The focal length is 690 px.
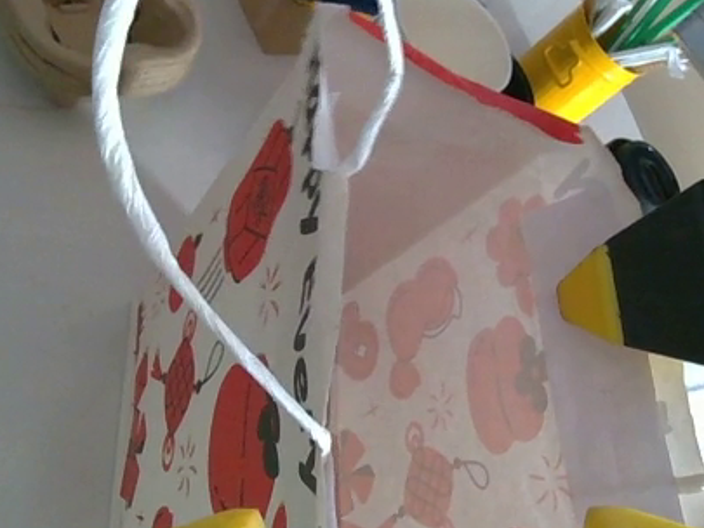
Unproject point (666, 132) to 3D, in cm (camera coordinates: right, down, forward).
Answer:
(40.4, -16.9, 85.0)

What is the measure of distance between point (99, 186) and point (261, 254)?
267 millimetres

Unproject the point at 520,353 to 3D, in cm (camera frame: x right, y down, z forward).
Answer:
(6.0, 3.2, 23.9)

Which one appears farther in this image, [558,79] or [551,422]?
[558,79]

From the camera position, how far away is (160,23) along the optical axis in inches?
17.14

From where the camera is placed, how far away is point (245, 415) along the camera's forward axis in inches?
7.71

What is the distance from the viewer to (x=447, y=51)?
15.93 inches

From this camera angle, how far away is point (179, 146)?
47.6 cm

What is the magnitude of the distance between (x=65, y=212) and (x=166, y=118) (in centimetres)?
10.2

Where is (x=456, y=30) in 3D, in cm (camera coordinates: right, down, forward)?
(6.4, -14.2, 41.8)

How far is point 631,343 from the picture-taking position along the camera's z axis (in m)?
0.220

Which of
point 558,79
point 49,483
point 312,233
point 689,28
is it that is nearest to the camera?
point 312,233

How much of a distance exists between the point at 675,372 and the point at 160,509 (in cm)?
19.8

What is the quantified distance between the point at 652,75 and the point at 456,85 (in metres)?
0.742

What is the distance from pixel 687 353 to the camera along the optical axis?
20.5 centimetres

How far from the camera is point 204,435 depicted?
23.0cm

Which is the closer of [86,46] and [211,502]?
[211,502]

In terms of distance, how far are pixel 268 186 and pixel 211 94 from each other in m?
0.319

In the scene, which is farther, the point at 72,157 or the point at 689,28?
the point at 72,157

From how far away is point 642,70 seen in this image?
2.025ft

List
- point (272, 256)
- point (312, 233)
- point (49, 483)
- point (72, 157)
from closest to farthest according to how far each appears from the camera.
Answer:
point (312, 233), point (272, 256), point (49, 483), point (72, 157)

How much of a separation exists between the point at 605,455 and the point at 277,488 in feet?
0.389

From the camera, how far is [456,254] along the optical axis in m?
0.254
